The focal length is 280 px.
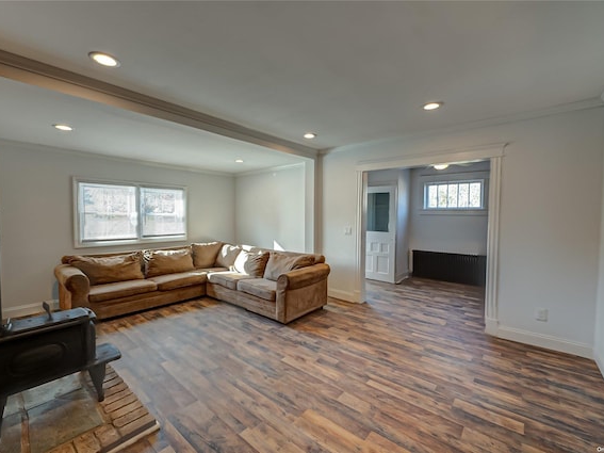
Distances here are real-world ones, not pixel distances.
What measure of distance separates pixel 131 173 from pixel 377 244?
493cm

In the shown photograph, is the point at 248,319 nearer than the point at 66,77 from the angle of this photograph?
No

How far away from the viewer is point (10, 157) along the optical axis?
142 inches

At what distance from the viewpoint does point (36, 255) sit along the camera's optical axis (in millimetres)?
3859

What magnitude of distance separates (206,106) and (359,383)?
2.93m

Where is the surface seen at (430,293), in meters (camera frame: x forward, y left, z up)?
(5.01, -2.29, -1.20)

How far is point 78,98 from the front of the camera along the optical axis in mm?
2183

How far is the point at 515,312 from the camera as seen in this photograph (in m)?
3.16

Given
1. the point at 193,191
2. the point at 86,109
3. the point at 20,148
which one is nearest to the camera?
the point at 86,109

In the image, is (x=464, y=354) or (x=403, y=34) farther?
(x=464, y=354)

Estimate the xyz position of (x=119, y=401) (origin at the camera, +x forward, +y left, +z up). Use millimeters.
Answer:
(1994, 1342, -1284)

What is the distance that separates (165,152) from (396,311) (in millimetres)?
4292

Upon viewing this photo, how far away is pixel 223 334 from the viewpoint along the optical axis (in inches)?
127

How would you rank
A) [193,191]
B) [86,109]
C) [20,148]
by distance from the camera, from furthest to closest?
1. [193,191]
2. [20,148]
3. [86,109]

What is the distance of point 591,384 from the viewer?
2366 millimetres

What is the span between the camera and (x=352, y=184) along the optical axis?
4.39 meters

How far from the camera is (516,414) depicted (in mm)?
2004

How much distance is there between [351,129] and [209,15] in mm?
2339

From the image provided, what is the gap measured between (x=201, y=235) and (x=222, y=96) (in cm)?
398

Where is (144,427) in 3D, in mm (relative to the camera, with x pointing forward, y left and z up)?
(1762, 1024, -1304)

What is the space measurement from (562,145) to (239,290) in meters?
4.14

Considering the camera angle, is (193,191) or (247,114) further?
(193,191)

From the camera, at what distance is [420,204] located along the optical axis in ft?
20.5
